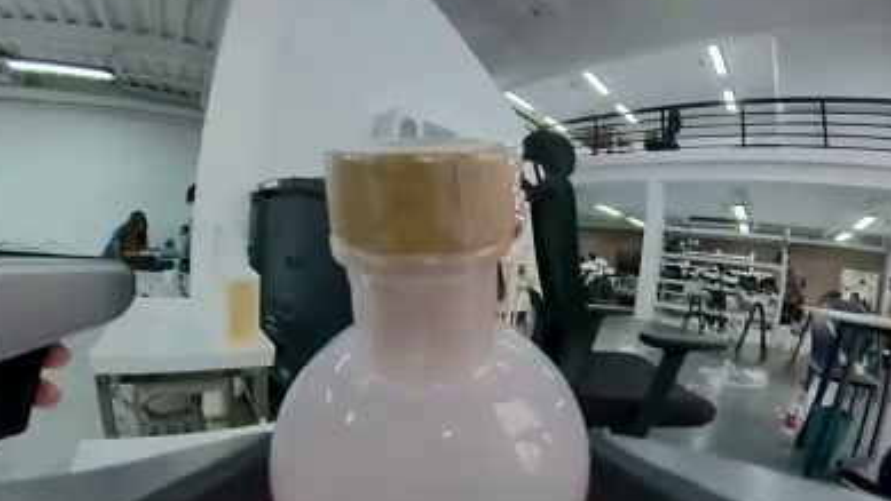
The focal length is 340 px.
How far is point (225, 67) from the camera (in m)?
1.324
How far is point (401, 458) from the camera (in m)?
0.054
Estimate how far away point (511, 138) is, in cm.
388.2
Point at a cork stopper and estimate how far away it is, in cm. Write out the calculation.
Pixel: (420, 202)
Edges: (419, 258), (422, 143)
Span in the image = sqrt((422 - 419)^2 + (258 - 143)^2) = 115 px
Physical span: about 1.7 cm
Distance = focal length * physical span / span in the image = 340 * 1.7 / 115 = 5.0 cm
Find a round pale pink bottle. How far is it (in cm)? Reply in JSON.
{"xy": [431, 458], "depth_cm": 5.4}
